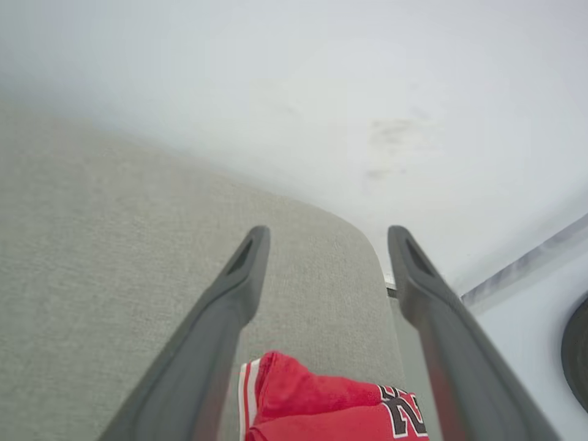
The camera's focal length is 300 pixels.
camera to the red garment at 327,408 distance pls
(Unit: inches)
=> 9 inches
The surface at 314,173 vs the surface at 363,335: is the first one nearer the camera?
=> Nope
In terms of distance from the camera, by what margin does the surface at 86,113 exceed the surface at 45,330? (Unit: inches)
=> 12 inches
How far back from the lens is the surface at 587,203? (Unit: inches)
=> 24 inches
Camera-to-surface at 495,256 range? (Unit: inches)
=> 30 inches
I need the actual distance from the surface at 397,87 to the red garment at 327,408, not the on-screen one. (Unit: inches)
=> 18 inches
